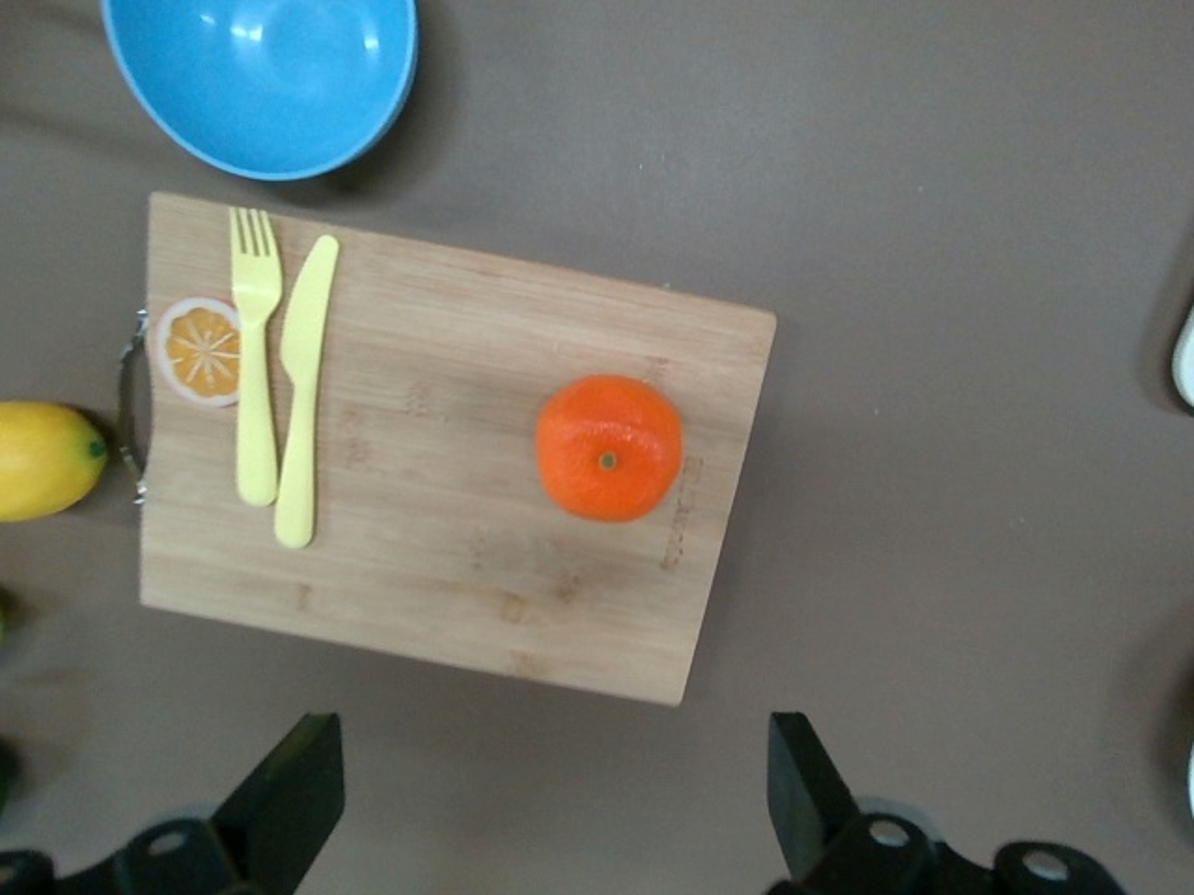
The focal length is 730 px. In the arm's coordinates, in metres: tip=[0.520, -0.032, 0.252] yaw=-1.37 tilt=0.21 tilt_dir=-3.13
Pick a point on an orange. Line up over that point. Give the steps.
Orange: pixel (607, 433)
Going straight down, the gripper lands at: (595, 475)
Gap right in the picture: about 0.005 m
Gap up in the picture: about 0.019 m
Picture right, in the arm's axes = (cos(yaw), sin(yaw)) = (cos(-1.37), sin(-1.37)) = (0.199, -0.980)
Picture up, in the arm's axes = (-sin(yaw), cos(yaw)) = (0.980, 0.199)
Move = gap right * picture right + gap up * picture up = 0.005 * (0.199, -0.980) + 0.019 * (0.980, 0.199) = (0.020, -0.001) m
New position = tip + move = (0.520, -0.032) + (0.020, -0.001) = (0.540, -0.033) m
Distance to move = sqrt(0.020^2 + (-0.001)^2) = 0.02002 m
Already lined up (within 0.02 m)? 0.02002 >= 0.02, so no
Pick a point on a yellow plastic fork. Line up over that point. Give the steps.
Yellow plastic fork: pixel (254, 250)
Going straight down, the gripper lands at: (595, 475)
Gap right in the picture: about -0.176 m
Gap up in the picture: about 0.104 m
Picture right, in the arm's axes = (cos(yaw), sin(yaw)) = (cos(-1.37), sin(-1.37)) = (0.199, -0.980)
Picture up, in the arm's axes = (-sin(yaw), cos(yaw)) = (0.980, 0.199)
Move = gap right * picture right + gap up * picture up = -0.176 * (0.199, -0.980) + 0.104 * (0.980, 0.199) = (0.067, 0.193) m
New position = tip + move = (0.520, -0.032) + (0.067, 0.193) = (0.587, 0.161) m
Distance to move = sqrt(0.067^2 + 0.193^2) = 0.204 m
Already lined up (within 0.02 m)? 0.204 >= 0.02, so no
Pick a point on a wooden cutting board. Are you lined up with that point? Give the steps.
Wooden cutting board: pixel (441, 558)
Going straight down, the gripper lands at: (595, 475)
Gap right in the picture: about -0.093 m
Gap up in the picture: about -0.069 m
Picture right, in the arm's axes = (cos(yaw), sin(yaw)) = (cos(-1.37), sin(-1.37)) = (0.199, -0.980)
Picture up, in the arm's axes = (-sin(yaw), cos(yaw)) = (0.980, 0.199)
Move = gap right * picture right + gap up * picture up = -0.093 * (0.199, -0.980) + (-0.069) * (0.980, 0.199) = (-0.086, 0.077) m
New position = tip + move = (0.520, -0.032) + (-0.086, 0.077) = (0.434, 0.045) m
Distance to move = sqrt((-0.086)^2 + 0.077^2) = 0.115 m
Lined up (within 0.02 m)? 0.115 >= 0.02, so no
